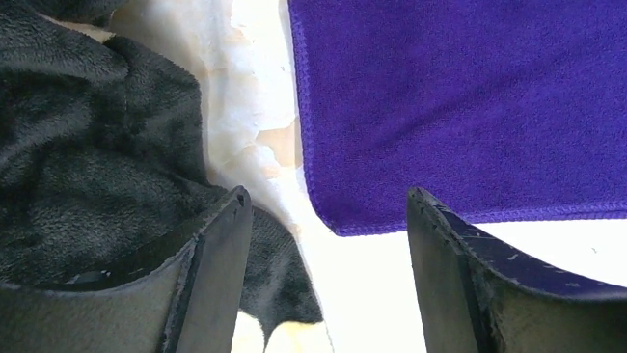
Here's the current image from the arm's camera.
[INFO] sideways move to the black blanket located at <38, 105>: Left: 10.8 cm
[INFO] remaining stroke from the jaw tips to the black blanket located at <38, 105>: 2.8 cm
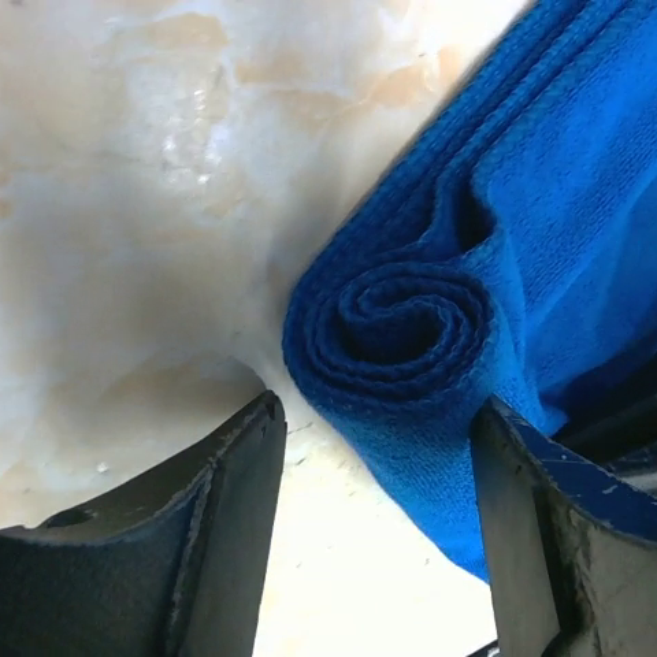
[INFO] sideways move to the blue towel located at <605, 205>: Right: 7.1 cm
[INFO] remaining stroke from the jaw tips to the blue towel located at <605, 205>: 6.3 cm
